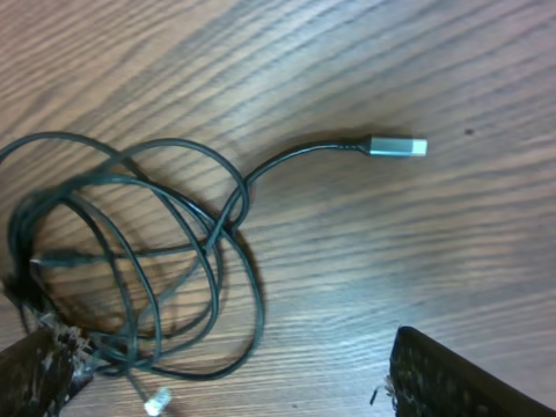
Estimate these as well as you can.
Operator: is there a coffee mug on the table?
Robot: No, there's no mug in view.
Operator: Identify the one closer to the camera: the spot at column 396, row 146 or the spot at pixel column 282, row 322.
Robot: Closer: the spot at column 396, row 146
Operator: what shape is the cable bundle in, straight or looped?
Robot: It's in loose, tangled loops.
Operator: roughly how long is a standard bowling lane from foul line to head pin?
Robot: About 18 m (60 ft)
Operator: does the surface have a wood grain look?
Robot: Yes, wood grain
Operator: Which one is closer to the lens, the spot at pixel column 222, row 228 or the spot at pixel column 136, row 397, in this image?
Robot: The closer one is the spot at pixel column 222, row 228.
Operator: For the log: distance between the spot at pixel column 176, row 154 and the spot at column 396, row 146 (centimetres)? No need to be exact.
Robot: It comes to 12 cm.
